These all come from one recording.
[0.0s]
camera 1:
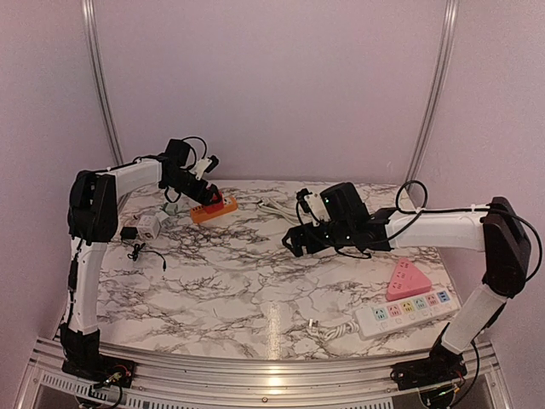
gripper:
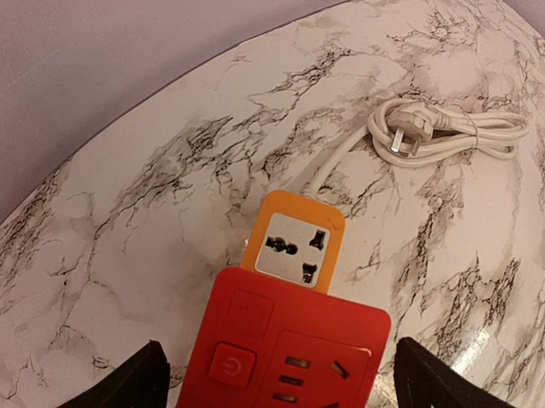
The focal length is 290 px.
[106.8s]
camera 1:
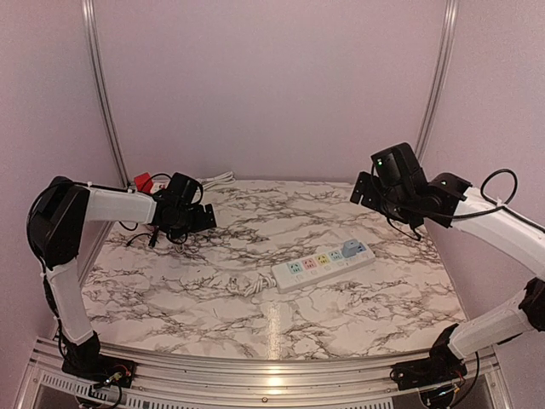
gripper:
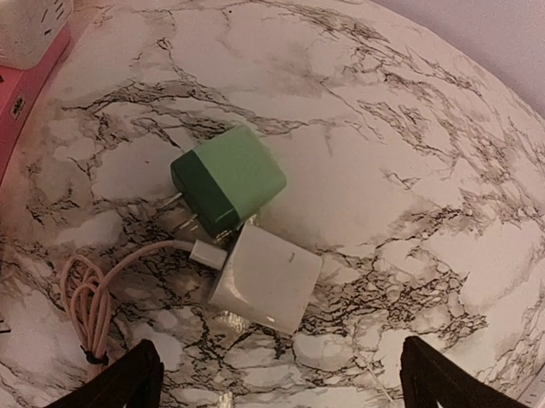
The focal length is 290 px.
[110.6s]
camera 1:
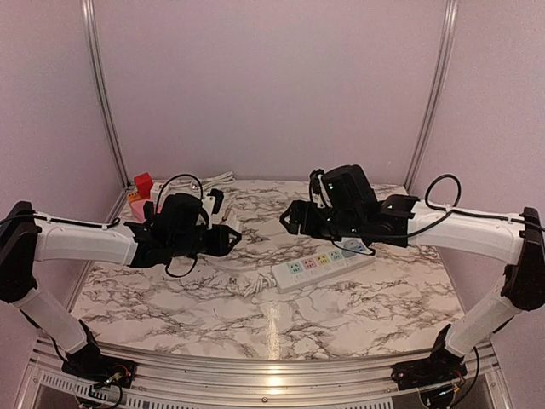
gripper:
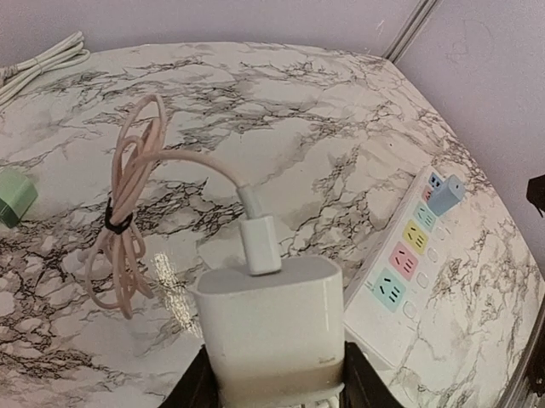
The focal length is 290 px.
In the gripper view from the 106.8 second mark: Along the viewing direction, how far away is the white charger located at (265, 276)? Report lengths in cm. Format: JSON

{"estimate_cm": 12.5}

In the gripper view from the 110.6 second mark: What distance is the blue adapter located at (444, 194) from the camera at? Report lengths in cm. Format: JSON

{"estimate_cm": 31.5}

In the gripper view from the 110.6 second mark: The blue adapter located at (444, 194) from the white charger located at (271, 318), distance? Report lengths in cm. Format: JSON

{"estimate_cm": 32.5}

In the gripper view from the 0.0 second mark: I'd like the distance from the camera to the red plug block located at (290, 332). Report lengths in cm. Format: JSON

{"estimate_cm": 8.2}

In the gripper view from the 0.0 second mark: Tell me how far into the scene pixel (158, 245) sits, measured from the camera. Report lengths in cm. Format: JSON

{"estimate_cm": 17.8}

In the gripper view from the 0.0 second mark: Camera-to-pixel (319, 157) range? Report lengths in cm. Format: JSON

{"estimate_cm": 20.6}

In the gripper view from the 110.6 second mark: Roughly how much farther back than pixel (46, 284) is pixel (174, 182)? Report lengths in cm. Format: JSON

{"estimate_cm": 9.1}

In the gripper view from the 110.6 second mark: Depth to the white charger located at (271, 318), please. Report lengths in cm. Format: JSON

{"estimate_cm": 7.0}

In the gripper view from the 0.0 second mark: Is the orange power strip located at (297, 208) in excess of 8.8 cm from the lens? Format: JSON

{"estimate": true}

